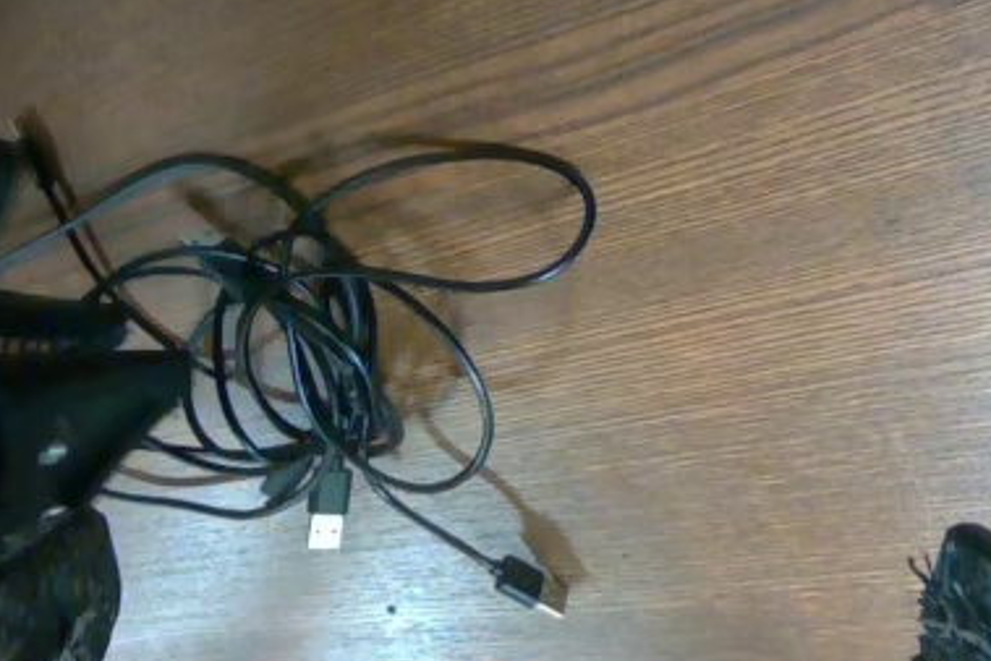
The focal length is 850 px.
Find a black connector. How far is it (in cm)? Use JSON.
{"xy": [534, 589], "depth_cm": 32.4}
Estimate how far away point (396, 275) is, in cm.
30.1
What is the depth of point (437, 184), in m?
0.287
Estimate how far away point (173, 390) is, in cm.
27.4
